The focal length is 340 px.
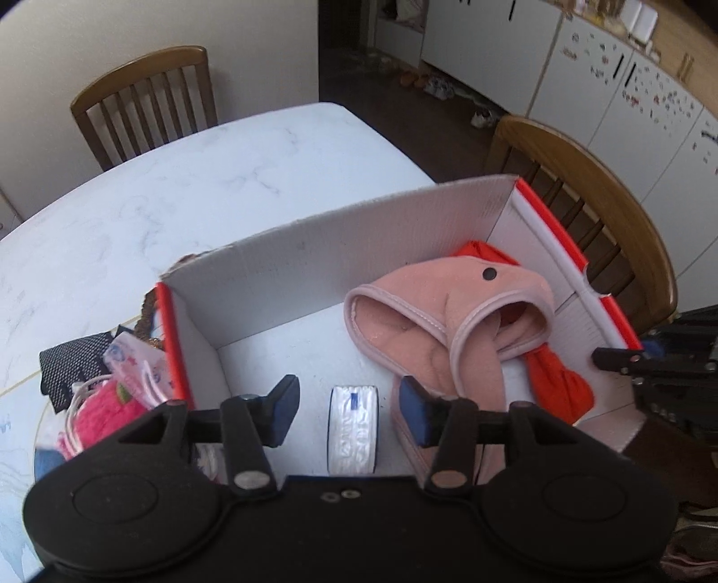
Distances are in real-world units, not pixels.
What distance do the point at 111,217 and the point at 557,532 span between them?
1.641ft

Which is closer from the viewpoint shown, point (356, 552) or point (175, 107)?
point (356, 552)

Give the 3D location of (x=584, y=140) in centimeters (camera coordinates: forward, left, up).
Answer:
(127.4, -119.9, 85.3)

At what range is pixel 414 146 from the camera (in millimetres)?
1659

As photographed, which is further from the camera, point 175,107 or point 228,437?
point 175,107

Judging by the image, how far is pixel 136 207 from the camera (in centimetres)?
35.7

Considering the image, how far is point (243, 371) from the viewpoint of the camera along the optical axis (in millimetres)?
261

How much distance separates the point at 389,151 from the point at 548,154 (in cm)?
31.3

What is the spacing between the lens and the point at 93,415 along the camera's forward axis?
0.502 feet

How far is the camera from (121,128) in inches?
31.18

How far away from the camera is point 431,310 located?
0.229 m

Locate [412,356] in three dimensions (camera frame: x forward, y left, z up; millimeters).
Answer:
(233, -41, -37)

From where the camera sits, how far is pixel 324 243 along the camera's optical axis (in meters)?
0.228

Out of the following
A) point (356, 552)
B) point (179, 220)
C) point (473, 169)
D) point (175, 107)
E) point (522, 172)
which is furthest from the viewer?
point (473, 169)

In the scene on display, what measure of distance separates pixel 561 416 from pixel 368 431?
0.545 feet

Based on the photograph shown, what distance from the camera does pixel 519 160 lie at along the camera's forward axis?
0.562m

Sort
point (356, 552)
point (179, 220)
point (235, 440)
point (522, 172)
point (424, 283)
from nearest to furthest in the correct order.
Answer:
point (356, 552) → point (235, 440) → point (424, 283) → point (179, 220) → point (522, 172)

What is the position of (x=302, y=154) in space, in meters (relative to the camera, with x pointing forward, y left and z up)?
(0.408, 0.069, 0.198)

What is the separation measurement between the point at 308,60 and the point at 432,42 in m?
1.446

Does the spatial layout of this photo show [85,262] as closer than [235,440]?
No

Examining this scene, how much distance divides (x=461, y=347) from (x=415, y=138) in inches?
71.41

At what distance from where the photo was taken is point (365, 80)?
6.868ft

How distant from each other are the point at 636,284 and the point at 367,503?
0.569 meters
